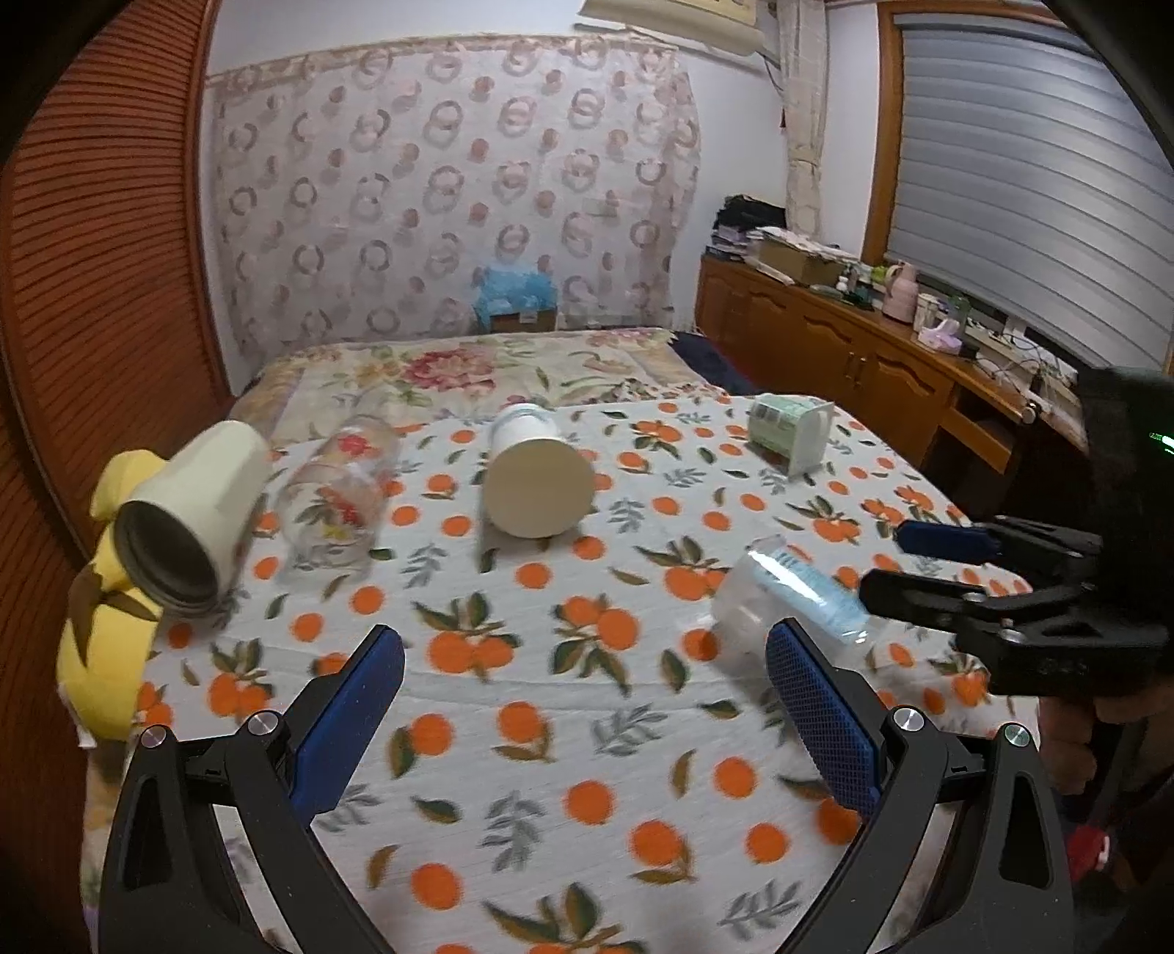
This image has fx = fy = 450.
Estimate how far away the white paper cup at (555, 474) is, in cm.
26.9
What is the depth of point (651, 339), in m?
1.471
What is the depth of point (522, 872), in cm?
13.3
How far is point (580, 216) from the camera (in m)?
1.822
